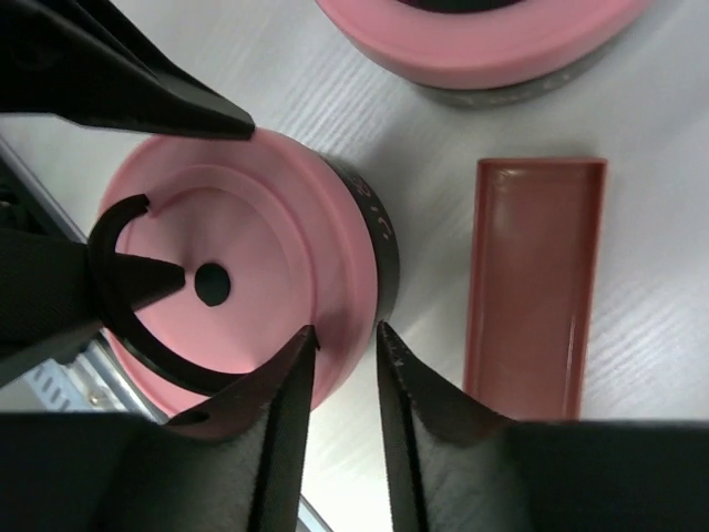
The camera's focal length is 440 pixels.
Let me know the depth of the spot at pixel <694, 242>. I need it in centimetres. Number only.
16.6
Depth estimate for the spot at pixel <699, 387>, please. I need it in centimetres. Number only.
17.2
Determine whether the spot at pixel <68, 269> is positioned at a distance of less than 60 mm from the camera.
Nope.
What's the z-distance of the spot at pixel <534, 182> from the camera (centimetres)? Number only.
18.1
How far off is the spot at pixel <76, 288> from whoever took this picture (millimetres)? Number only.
134
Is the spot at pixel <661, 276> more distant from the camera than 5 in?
Yep.
